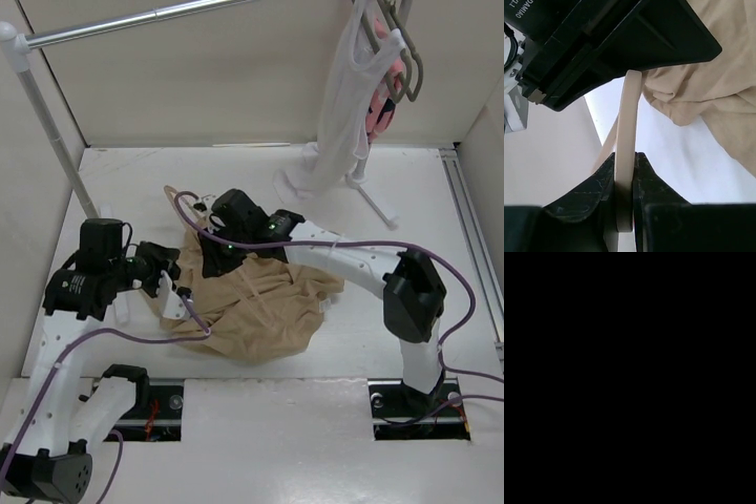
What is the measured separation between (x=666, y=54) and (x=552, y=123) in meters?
0.54

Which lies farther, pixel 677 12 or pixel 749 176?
pixel 749 176

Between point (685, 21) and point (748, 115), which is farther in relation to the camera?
point (748, 115)

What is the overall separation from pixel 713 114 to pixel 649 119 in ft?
0.51

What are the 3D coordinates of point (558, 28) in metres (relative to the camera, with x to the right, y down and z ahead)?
(-0.035, -0.048, 0.133)

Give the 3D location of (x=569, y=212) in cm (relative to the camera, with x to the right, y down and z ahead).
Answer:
(-1.6, 2.2, 7.1)

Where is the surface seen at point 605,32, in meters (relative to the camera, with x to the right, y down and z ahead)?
(-0.013, -0.050, 0.144)

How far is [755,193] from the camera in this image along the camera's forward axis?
0.36m

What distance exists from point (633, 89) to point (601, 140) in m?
0.59

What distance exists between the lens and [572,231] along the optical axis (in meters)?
0.05

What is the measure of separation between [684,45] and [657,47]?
0.060 ft

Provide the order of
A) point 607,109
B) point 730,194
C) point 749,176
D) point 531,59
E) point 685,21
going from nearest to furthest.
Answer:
point 531,59
point 685,21
point 749,176
point 730,194
point 607,109

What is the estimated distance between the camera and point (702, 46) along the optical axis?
17.8cm

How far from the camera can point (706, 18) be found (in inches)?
12.60

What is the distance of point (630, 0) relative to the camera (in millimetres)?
138

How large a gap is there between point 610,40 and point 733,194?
1.094ft

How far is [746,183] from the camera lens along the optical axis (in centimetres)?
37.0

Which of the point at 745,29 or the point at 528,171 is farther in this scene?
the point at 528,171

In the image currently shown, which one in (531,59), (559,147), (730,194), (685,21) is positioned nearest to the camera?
(531,59)

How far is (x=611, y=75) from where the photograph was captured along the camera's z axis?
17.0cm

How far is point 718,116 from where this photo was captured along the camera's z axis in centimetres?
36.1

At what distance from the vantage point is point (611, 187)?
95mm

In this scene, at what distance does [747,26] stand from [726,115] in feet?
0.40
